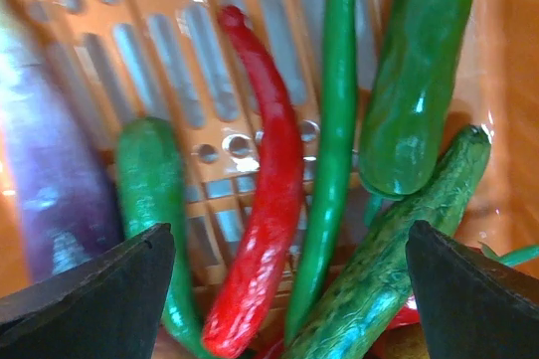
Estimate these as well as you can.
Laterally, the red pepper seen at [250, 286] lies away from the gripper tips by 1.5cm to the left.
